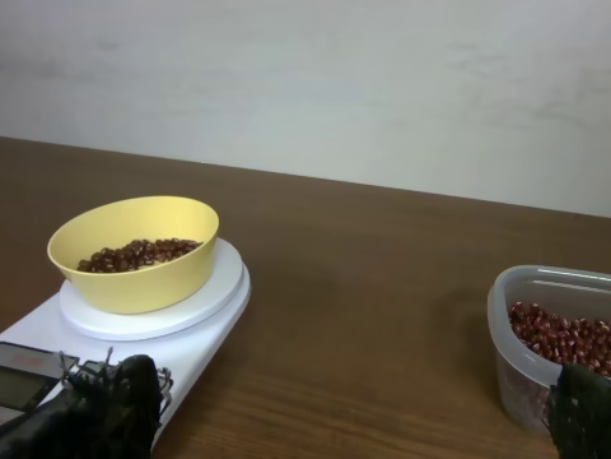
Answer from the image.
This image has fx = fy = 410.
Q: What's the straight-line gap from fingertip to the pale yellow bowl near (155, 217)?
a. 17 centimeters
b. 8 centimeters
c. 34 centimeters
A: c. 34 centimeters
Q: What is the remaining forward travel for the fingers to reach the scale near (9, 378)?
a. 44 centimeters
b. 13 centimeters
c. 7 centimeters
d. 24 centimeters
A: b. 13 centimeters
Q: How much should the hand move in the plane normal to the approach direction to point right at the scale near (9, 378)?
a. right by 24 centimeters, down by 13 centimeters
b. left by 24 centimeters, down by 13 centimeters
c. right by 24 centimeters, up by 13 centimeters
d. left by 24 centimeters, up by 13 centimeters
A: b. left by 24 centimeters, down by 13 centimeters
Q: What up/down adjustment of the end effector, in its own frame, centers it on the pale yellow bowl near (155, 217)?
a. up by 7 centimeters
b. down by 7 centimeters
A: b. down by 7 centimeters
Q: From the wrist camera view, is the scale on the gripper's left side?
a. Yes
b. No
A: a. Yes
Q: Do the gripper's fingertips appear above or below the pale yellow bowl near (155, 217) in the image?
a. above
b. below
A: b. below
